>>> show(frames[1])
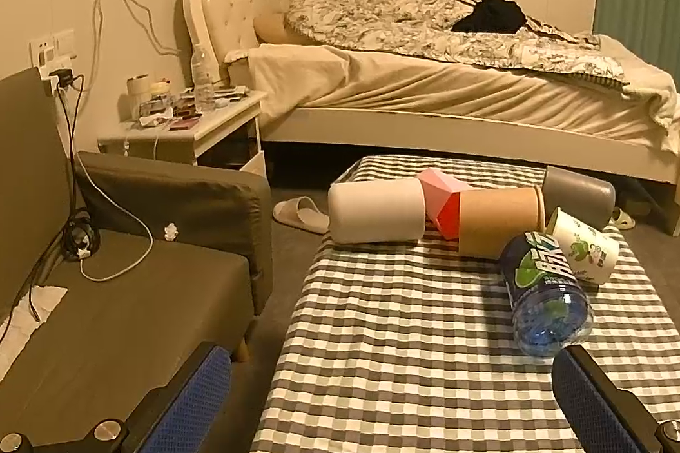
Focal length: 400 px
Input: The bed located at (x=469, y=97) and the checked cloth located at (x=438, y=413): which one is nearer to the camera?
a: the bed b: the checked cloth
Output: b
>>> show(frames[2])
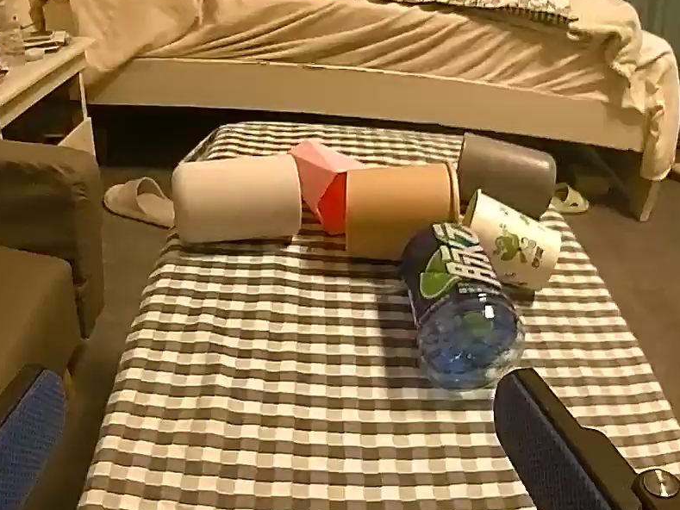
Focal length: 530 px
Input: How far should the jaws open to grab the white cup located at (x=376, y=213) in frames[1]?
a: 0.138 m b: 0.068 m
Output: b
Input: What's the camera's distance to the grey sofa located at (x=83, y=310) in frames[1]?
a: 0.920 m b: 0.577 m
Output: b
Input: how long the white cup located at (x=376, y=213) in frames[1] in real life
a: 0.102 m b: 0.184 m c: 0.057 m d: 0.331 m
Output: a
